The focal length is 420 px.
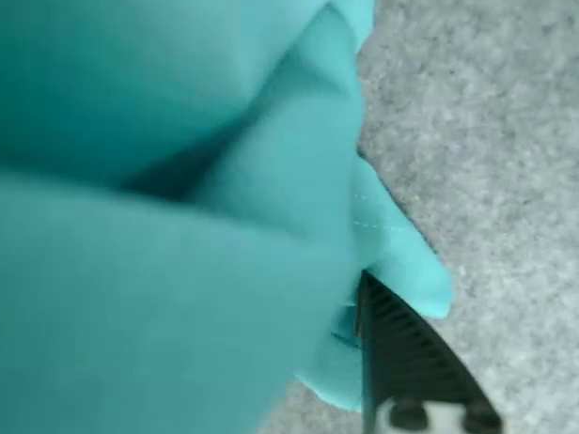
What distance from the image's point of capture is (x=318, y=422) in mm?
154

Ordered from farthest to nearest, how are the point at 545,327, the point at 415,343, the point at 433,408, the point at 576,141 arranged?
the point at 545,327 > the point at 576,141 > the point at 415,343 > the point at 433,408

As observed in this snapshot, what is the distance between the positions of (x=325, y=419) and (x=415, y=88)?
0.116m

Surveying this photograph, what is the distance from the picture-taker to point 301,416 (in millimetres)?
153

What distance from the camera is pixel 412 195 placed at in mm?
126

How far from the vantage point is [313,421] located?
0.154 metres

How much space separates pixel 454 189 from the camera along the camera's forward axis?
12.5 centimetres

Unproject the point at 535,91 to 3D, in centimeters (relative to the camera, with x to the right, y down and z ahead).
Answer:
(6.6, -3.4, 11.5)

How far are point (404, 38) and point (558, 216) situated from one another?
0.226 feet

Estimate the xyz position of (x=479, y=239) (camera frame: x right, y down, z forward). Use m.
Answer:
(0.058, 0.007, 0.130)

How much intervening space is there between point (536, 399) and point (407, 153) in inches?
3.94

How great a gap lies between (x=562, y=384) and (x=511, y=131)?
3.58 inches

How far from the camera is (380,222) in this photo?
0.116m

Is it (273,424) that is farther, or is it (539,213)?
(273,424)

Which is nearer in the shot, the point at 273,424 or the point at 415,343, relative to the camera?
the point at 415,343

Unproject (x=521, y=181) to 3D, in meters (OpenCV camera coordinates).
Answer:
(0.067, -0.010, 0.123)

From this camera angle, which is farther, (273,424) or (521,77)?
(273,424)

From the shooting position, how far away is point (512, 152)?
0.396ft

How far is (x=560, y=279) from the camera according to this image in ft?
0.436

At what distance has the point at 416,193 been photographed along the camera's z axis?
0.126 metres

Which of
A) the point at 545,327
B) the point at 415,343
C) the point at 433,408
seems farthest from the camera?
the point at 545,327

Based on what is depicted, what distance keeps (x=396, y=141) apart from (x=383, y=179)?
0.038ft

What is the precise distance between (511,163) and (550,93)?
0.021 meters
